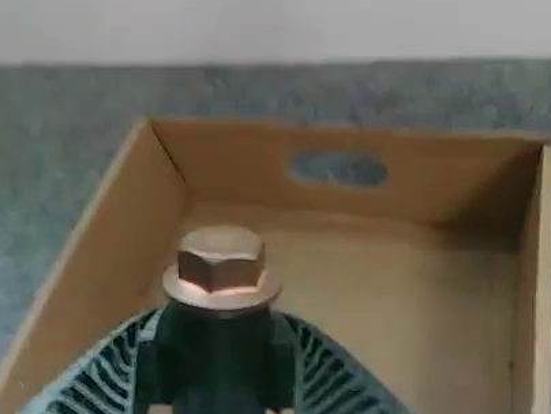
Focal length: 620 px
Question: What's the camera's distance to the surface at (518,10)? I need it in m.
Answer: 0.310 m.

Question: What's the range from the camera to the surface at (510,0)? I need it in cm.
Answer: 30.6 cm.

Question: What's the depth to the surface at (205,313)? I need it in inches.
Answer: 4.1 in.

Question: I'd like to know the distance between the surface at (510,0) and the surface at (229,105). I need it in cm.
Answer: 16.4 cm.

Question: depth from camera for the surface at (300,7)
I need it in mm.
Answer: 344 mm.

